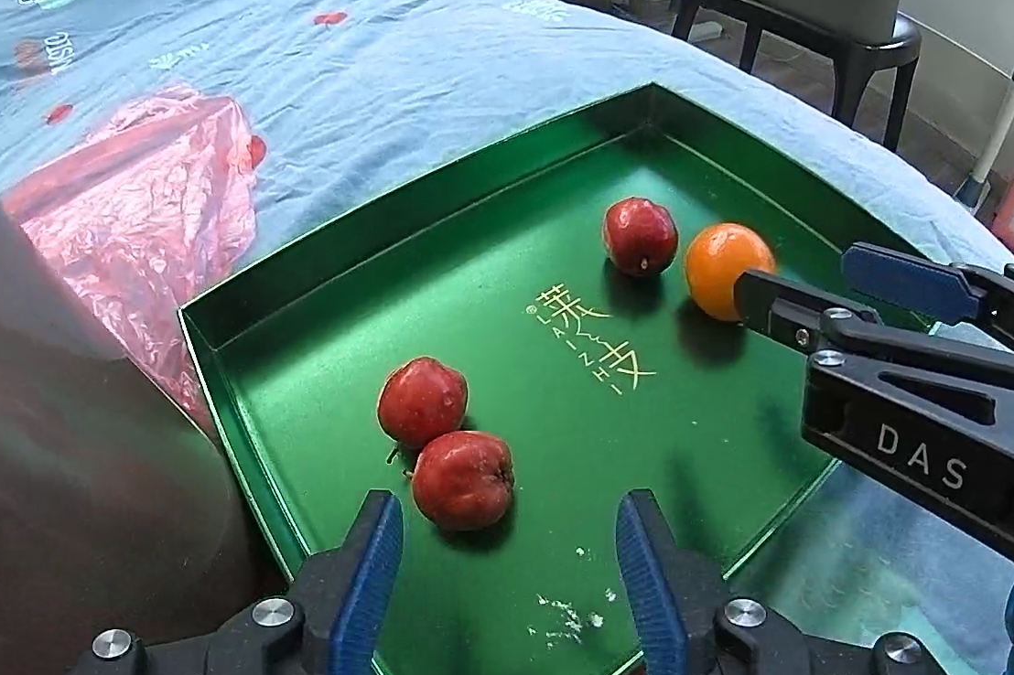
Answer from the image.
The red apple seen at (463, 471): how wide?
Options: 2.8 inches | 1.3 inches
1.3 inches
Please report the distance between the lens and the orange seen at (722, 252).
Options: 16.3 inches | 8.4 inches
8.4 inches
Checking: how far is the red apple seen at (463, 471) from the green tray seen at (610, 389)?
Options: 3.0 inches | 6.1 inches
3.0 inches
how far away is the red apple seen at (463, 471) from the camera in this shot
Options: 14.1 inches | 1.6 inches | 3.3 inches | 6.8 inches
6.8 inches
